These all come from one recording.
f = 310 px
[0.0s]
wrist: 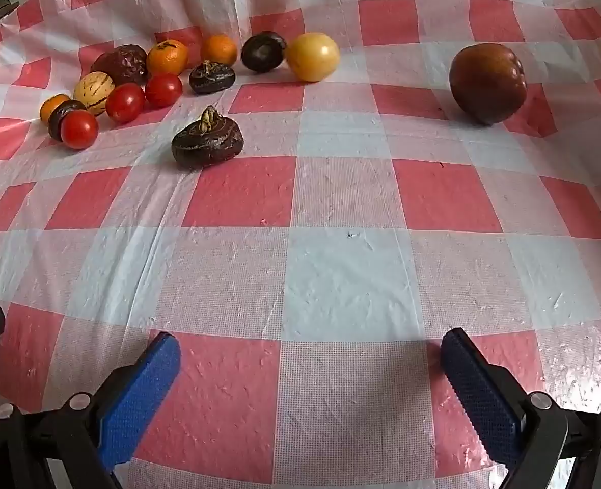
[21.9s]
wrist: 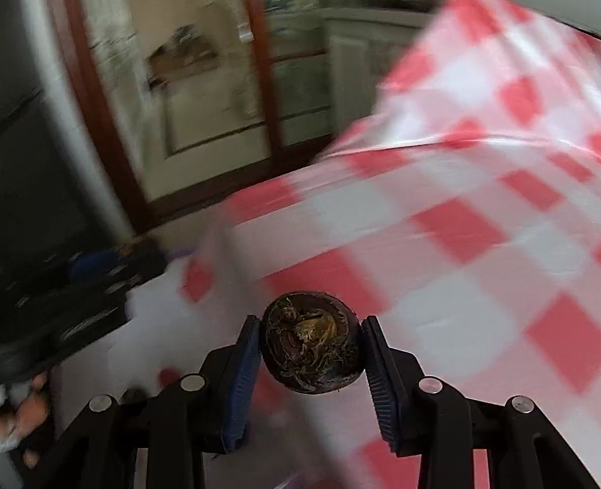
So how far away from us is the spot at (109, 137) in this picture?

1.11 m

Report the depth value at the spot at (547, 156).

0.27 m

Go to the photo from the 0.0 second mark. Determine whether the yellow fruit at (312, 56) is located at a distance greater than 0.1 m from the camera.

yes

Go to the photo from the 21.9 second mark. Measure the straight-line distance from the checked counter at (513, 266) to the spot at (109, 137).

1.43 m

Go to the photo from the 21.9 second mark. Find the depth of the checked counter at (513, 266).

0.17 m

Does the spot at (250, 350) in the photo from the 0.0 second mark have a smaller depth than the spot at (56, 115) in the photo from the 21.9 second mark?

yes

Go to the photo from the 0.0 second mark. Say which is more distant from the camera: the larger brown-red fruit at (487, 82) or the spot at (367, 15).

the spot at (367, 15)

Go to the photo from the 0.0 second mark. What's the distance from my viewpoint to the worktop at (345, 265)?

0.14 m

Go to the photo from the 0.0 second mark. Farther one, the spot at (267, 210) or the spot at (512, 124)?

the spot at (512, 124)

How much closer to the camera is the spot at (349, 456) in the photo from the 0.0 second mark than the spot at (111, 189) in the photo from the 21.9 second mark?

1.13 m

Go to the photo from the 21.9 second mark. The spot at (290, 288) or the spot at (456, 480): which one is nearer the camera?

the spot at (456, 480)

